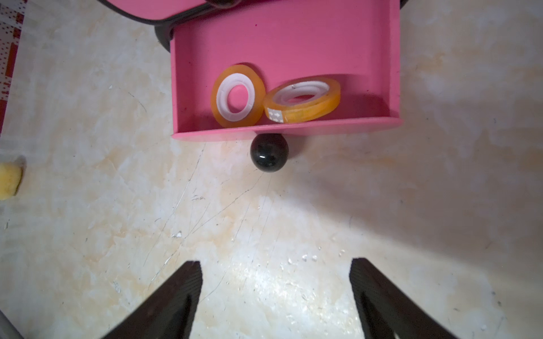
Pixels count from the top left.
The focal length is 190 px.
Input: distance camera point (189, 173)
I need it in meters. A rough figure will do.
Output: About 0.21 meters.
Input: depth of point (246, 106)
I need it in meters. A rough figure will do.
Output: About 0.17 meters.
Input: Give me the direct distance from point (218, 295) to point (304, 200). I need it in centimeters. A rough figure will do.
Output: About 12 centimeters.
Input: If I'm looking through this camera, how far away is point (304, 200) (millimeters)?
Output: About 164 millimeters.
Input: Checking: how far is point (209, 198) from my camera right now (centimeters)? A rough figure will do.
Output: About 20 centimeters.
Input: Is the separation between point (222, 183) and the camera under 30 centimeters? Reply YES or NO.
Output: YES.
